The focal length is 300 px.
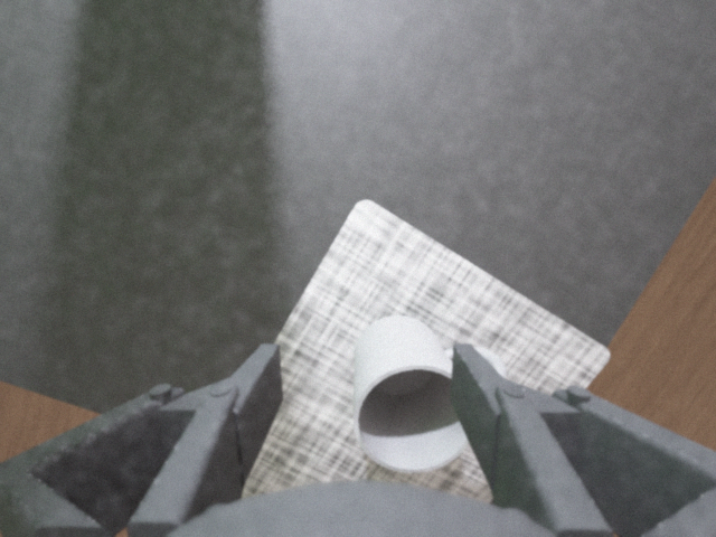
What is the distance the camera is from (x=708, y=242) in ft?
3.785

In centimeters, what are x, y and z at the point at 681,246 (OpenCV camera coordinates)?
(125.3, -8.4, 115.6)

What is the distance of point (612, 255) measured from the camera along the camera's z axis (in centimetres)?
26.9

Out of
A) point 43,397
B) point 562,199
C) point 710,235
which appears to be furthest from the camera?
point 43,397

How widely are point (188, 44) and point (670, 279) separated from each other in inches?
66.16

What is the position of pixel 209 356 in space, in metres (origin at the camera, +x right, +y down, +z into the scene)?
(-0.141, 0.083, 0.284)

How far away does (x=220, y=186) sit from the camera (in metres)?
0.252

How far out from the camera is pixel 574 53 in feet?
0.770

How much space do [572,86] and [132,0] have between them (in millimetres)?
345

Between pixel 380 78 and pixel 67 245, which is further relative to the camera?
pixel 67 245

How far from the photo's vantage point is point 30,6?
224 mm

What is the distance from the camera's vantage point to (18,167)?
247 mm

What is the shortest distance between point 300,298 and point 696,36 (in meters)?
0.381

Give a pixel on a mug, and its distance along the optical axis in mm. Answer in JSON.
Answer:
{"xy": [406, 401], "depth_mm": 277}

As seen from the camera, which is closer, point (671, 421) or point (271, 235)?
point (271, 235)

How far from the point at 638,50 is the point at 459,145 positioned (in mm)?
154

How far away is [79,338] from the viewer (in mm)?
279

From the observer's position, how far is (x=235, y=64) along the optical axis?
0.766 ft
